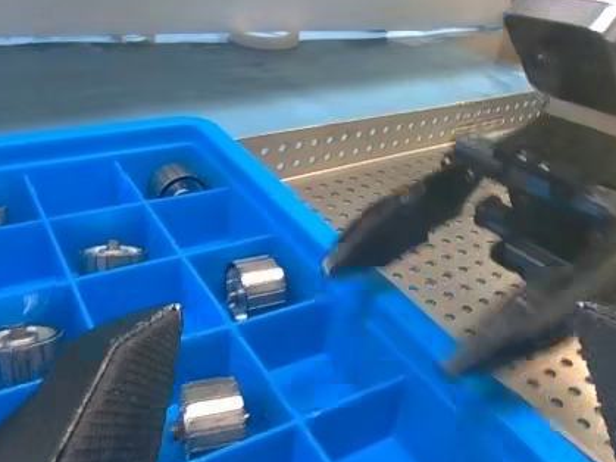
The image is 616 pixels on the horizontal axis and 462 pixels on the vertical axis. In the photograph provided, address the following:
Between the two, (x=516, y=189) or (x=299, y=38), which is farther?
(x=299, y=38)

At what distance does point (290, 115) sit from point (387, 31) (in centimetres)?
35.6

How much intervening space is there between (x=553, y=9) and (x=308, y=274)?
15.5cm

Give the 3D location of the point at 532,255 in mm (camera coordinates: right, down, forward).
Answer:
(88, 10, 224)

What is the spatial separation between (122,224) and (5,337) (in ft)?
0.315

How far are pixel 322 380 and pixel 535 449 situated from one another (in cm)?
10.5

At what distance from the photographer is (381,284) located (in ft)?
0.829

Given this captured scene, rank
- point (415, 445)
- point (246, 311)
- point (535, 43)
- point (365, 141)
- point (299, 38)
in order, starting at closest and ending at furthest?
point (535, 43) → point (415, 445) → point (246, 311) → point (365, 141) → point (299, 38)

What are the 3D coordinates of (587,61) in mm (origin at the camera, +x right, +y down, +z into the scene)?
(88, -53, 182)

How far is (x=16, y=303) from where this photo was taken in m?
0.251

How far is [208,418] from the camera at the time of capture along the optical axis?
0.209 m

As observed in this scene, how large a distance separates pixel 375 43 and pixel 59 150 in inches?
23.09

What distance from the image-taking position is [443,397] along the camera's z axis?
21.4cm

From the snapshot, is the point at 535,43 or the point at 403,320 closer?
the point at 535,43

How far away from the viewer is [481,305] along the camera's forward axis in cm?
33.2

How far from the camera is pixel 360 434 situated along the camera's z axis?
0.228 meters

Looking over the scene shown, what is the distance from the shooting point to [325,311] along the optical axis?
0.885 ft

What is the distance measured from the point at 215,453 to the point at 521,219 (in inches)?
5.76

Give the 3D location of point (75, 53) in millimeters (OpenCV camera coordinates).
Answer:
(-255, -194, 644)

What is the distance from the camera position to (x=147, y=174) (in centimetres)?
36.7

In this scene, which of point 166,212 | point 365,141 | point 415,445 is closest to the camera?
point 415,445

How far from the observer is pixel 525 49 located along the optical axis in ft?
0.651

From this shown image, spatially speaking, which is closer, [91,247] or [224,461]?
[224,461]
